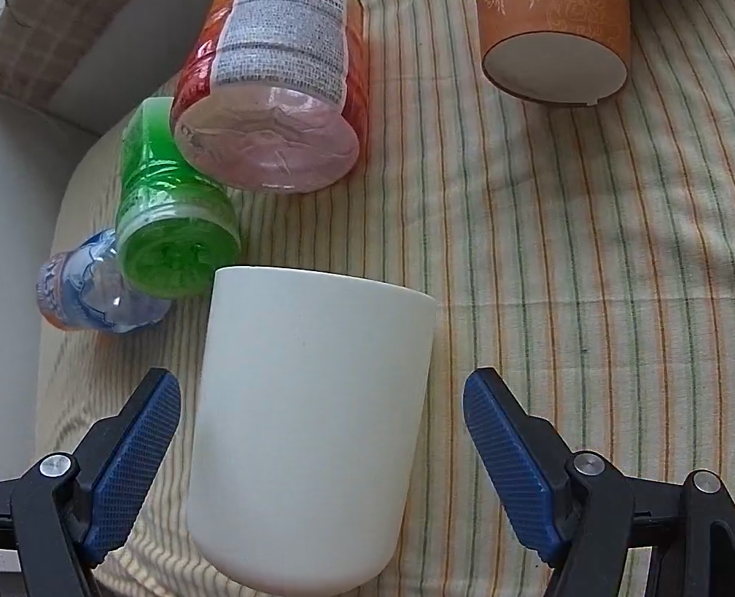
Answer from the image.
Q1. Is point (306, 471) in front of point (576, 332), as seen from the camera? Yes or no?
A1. yes

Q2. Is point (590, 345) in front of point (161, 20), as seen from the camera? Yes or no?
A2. yes

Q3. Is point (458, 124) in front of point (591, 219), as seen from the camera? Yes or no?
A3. no

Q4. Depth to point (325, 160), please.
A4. About 18.0 centimeters.

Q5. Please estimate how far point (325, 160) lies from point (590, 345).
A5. Close to 12.5 centimeters.

